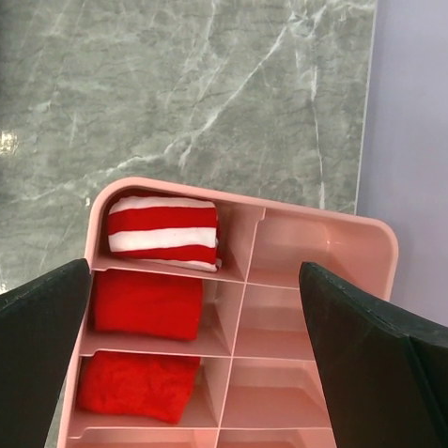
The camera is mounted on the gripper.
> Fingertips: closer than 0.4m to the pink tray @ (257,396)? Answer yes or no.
yes
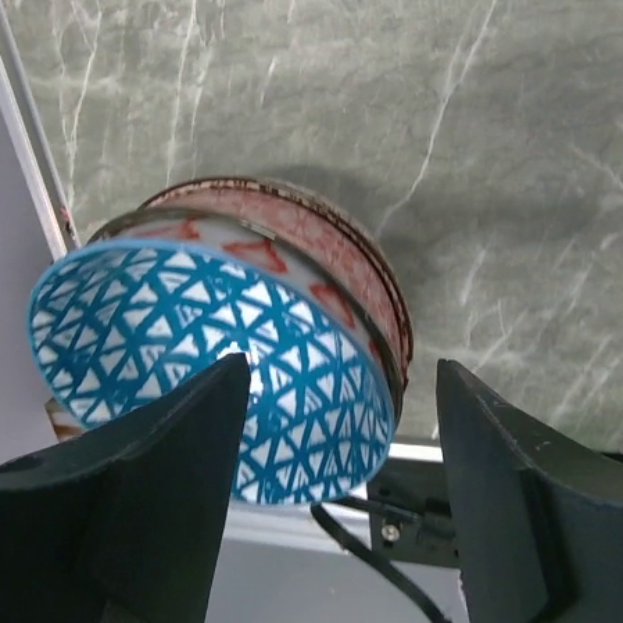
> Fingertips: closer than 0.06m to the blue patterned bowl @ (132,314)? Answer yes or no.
no
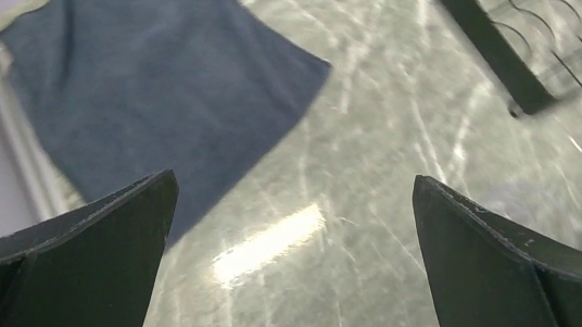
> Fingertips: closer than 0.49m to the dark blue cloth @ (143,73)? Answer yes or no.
yes
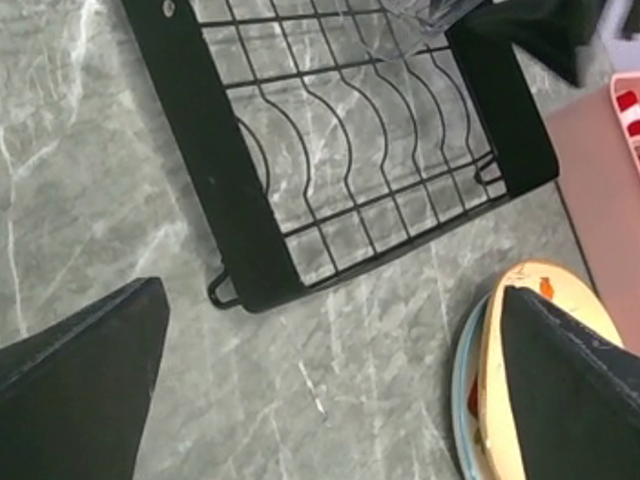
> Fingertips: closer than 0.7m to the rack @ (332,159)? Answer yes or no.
yes
